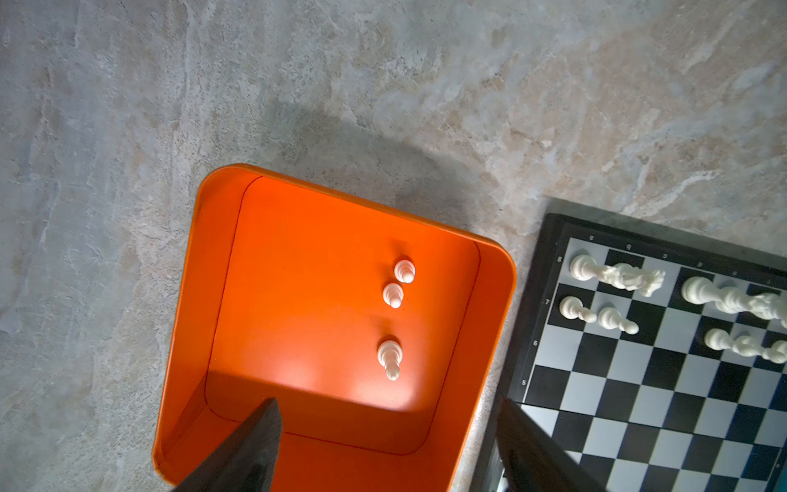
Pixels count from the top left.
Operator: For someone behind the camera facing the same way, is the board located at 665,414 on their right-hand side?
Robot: yes
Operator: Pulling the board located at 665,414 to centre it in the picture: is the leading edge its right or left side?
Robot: left
